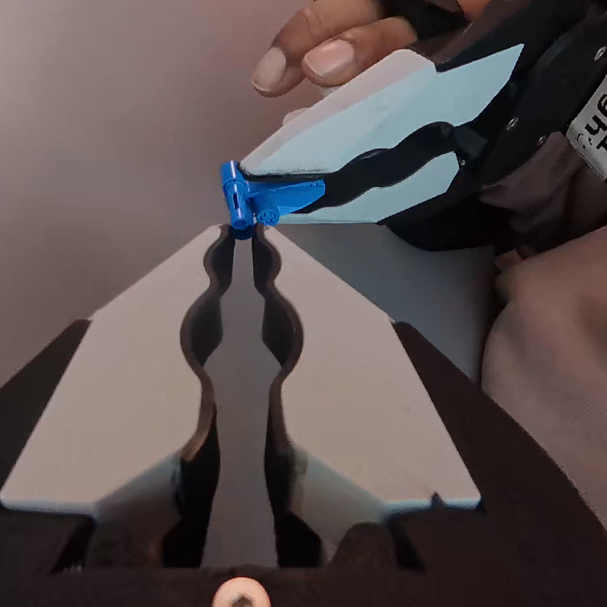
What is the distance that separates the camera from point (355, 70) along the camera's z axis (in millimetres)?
160

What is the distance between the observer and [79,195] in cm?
17.4

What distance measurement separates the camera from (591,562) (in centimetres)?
6.5

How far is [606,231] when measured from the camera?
345mm

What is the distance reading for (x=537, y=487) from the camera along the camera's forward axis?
0.239ft

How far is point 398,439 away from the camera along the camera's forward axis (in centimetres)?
7.7

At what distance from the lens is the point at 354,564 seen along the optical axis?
2.38 inches

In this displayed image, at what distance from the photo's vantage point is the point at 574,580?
0.207 ft

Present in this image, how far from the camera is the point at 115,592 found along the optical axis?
51 millimetres
